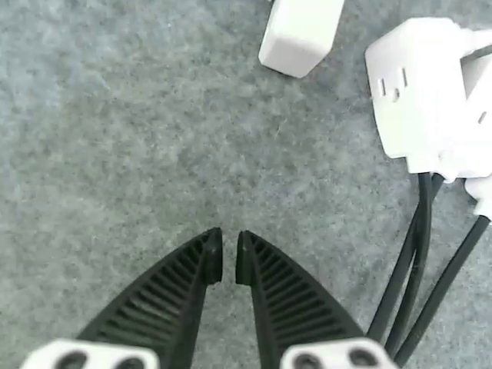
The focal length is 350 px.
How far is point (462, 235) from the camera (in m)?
0.160
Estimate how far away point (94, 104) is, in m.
0.122
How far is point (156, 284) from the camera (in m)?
0.096
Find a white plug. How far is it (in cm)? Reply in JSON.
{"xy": [413, 61], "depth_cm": 12.8}
